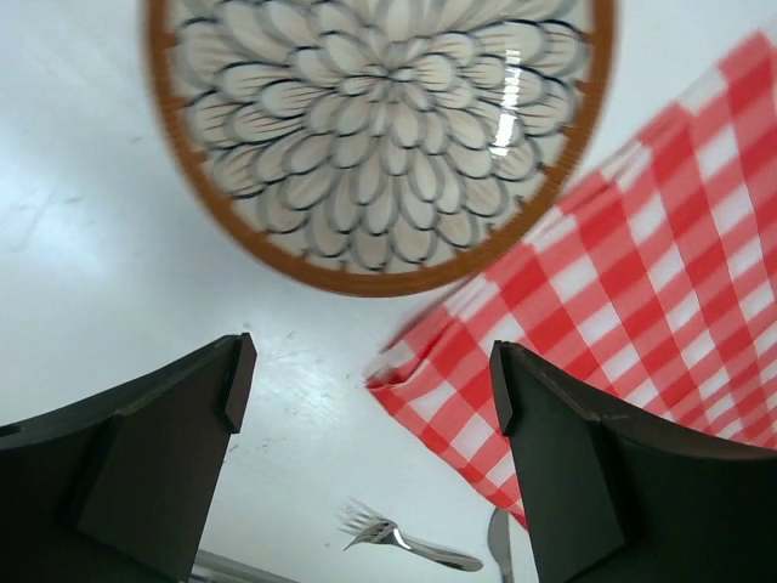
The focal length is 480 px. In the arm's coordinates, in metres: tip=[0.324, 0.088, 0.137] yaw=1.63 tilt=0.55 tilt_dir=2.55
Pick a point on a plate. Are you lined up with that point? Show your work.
Plate: at (376, 145)
Where the gripper would land: (310, 249)
Error right in the image ≈ 0.040 m
Error up in the image ≈ 0.045 m
Image right, in the arm's axes = (cos(yaw), sin(yaw)) = (cos(1.63), sin(1.63)) = (-0.059, 0.998)
Image up, in the arm's axes = (-sin(yaw), cos(yaw)) = (-0.998, -0.059)
Move = error right × image right + error up × image up = 0.040 × (-0.059, 0.998) + 0.045 × (-0.998, -0.059) = (-0.047, 0.037) m
Goal = tip + move = (0.324, 0.088) + (-0.047, 0.037) = (0.277, 0.125) m
Distance to move = √((-0.047)² + 0.037²) = 0.060 m
Lined up (within 0.02 m)? 0.060 ≥ 0.02, so no
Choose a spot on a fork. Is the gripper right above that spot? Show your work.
Fork: at (373, 528)
Where the gripper would land: (310, 249)
Error right in the image ≈ 0.042 m
Error up in the image ≈ -0.266 m
Image right, in the arm's axes = (cos(yaw), sin(yaw)) = (cos(1.63), sin(1.63)) = (-0.059, 0.998)
Image up, in the arm's axes = (-sin(yaw), cos(yaw)) = (-0.998, -0.059)
Move = error right × image right + error up × image up = 0.042 × (-0.059, 0.998) + (-0.266) × (-0.998, -0.059) = (0.263, 0.058) m
Goal = tip + move = (0.324, 0.088) + (0.263, 0.058) = (0.587, 0.146) m
Distance to move = √(0.263² + 0.058²) = 0.269 m
Lined up (within 0.02 m)? 0.269 ≥ 0.02, so no
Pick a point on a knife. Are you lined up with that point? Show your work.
Knife: at (500, 519)
Where the gripper would land: (310, 249)
Error right in the image ≈ 0.166 m
Error up in the image ≈ -0.303 m
Image right, in the arm's axes = (cos(yaw), sin(yaw)) = (cos(1.63), sin(1.63)) = (-0.059, 0.998)
Image up, in the arm's axes = (-sin(yaw), cos(yaw)) = (-0.998, -0.059)
Move = error right × image right + error up × image up = 0.166 × (-0.059, 0.998) + (-0.303) × (-0.998, -0.059) = (0.293, 0.184) m
Goal = tip + move = (0.324, 0.088) + (0.293, 0.184) = (0.617, 0.272) m
Distance to move = √(0.293² + 0.184²) = 0.346 m
Lined up (within 0.02 m)? 0.346 ≥ 0.02, so no
